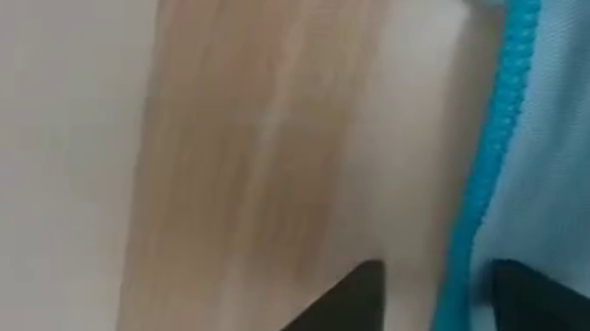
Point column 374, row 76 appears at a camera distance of 0.084 m.
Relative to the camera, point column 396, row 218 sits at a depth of 0.091 m.
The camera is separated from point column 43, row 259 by 0.094 m.
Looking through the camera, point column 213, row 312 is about 0.097 m away.
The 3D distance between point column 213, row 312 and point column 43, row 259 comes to 0.028 m.
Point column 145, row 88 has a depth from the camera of 0.086 m.
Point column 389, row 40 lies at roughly 0.082 m from the camera.
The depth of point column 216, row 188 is 0.091 m.
